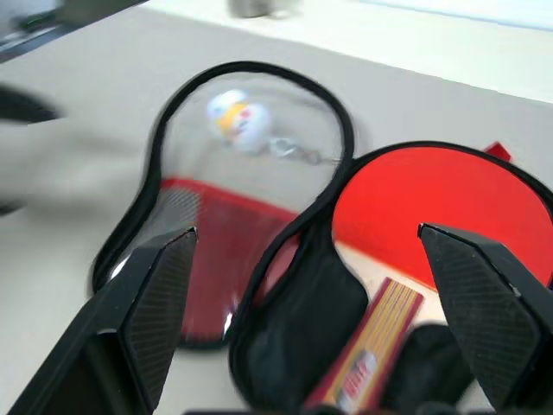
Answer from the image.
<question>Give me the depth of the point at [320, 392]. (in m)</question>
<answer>approx. 0.197 m</answer>
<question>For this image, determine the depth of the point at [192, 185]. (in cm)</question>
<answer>approx. 30.4 cm</answer>
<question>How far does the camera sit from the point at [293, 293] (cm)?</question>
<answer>approx. 23.5 cm</answer>
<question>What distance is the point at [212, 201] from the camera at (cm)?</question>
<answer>approx. 29.4 cm</answer>
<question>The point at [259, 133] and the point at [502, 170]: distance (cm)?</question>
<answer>approx. 22.0 cm</answer>
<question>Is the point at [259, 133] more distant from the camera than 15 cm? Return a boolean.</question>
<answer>true</answer>
